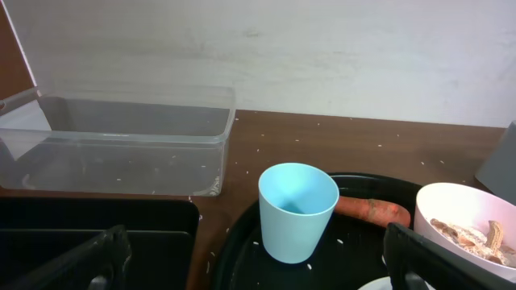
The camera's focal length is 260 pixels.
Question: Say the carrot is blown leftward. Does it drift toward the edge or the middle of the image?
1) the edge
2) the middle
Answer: 2)

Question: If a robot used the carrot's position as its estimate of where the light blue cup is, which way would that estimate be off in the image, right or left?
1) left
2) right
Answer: 2)

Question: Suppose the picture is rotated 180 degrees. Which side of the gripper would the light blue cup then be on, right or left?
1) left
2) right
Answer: 1)

